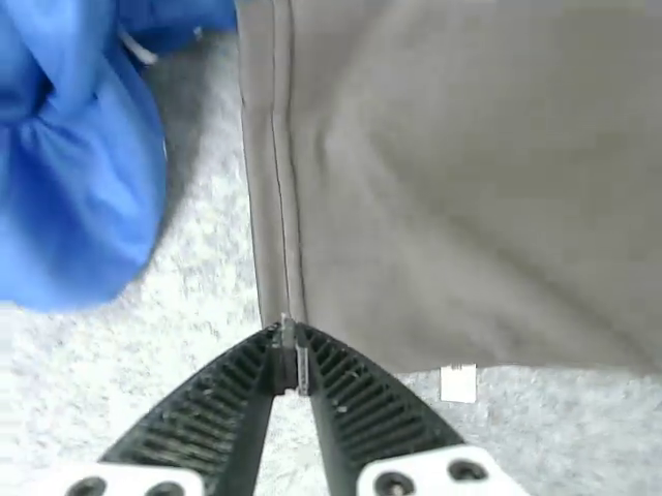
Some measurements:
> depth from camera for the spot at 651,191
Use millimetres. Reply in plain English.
Measured from the camera, the spot at 651,191 is 184 millimetres away.
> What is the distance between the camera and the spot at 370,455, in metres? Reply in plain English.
Looking through the camera, the spot at 370,455 is about 0.079 metres away.
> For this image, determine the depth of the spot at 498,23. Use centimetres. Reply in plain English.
The spot at 498,23 has a depth from the camera of 17.5 centimetres.
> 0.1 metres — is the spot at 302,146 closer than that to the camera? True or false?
False.
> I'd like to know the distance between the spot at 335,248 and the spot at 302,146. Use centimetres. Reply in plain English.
The estimated distance from the spot at 302,146 to the spot at 335,248 is 4.3 centimetres.
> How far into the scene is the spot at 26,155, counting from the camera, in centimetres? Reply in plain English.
The z-distance from the camera to the spot at 26,155 is 17.1 centimetres.
